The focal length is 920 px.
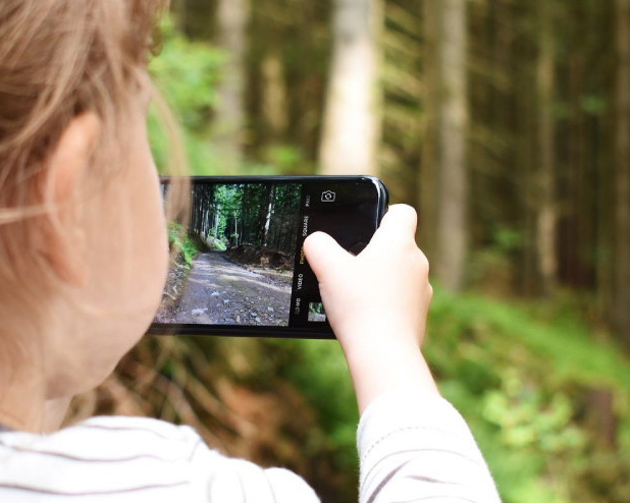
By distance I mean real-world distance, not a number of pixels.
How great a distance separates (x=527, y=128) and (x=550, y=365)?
14.2 metres

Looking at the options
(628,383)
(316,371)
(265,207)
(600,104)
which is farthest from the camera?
(600,104)

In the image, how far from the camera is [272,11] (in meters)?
14.3

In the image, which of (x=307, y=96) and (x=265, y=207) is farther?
(x=307, y=96)

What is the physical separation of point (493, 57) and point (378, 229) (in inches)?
895

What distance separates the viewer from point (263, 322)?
1.32m

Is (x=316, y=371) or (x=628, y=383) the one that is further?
(x=628, y=383)

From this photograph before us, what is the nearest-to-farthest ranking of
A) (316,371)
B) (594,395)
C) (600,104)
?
(316,371)
(594,395)
(600,104)

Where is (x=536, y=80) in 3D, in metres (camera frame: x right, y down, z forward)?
(4.69, -3.62, 20.09)

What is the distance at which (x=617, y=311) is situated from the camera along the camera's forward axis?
56.2 ft

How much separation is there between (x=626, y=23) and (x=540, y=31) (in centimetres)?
270

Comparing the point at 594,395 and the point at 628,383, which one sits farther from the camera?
the point at 628,383

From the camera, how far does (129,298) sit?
1003mm

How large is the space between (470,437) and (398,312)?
0.59ft

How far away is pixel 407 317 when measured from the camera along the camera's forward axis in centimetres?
118

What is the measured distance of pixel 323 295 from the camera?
1230 mm

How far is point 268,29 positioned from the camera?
47.2 feet

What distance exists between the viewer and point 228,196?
1340 millimetres

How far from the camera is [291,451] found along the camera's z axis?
4.61 meters

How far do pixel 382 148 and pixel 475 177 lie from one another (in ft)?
24.0

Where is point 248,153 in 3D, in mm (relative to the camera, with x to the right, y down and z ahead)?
(-882, -1292, 12145)

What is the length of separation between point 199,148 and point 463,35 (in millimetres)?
8965

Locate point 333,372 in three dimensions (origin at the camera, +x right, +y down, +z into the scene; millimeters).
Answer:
(103, 664, 5055)
